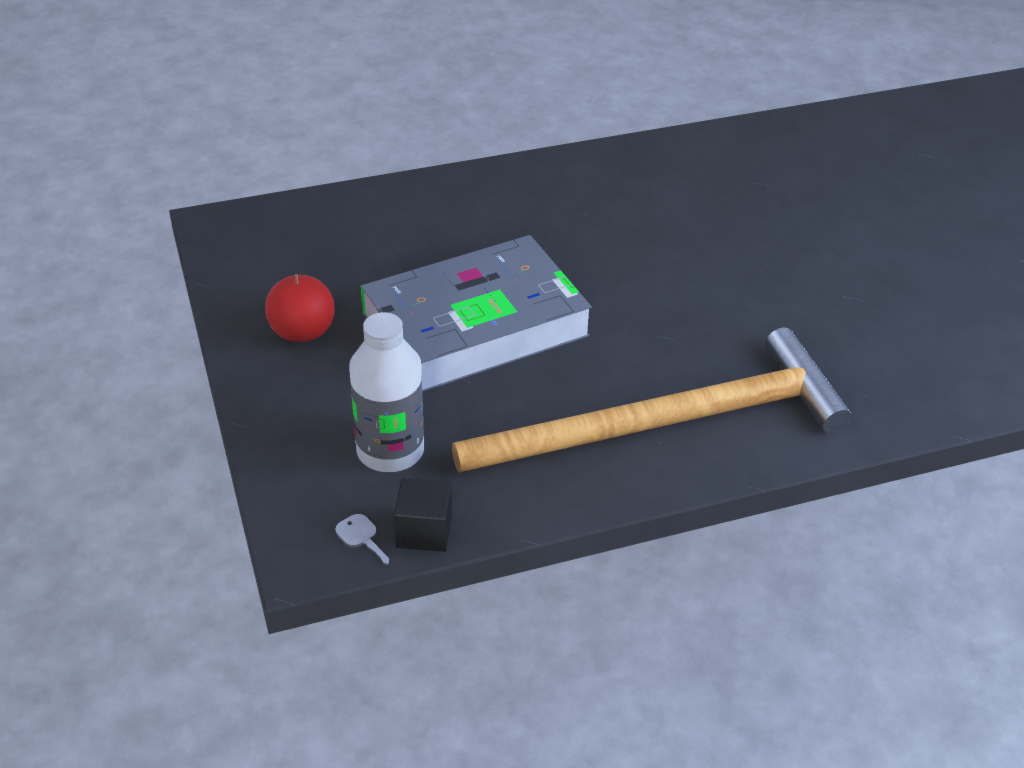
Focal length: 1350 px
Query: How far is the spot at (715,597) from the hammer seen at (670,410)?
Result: 98.8 cm
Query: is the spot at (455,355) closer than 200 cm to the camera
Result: yes
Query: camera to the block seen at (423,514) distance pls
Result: 101.8 cm
